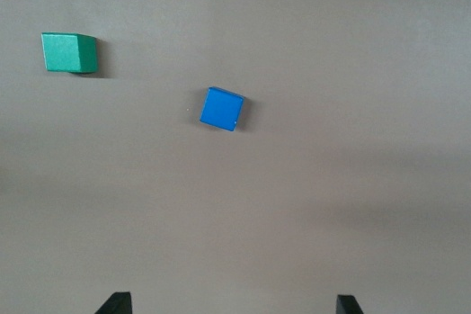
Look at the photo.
Suppose the robot spins its wrist half a turn around the camera's viewing axis. Would the green cube located at (67, 52) then appear right or left of the blue cube located at (221, 107)? Answer: right
Splitting the image with a vertical line between the blue cube located at (221, 107) and the green cube located at (67, 52), is the green cube located at (67, 52) in the left or right part? Answer: left
Zoomed in at the bottom of this image and scrolling up, which of the blue cube located at (221, 107) or the green cube located at (67, 52) comes into view first? Answer: the blue cube
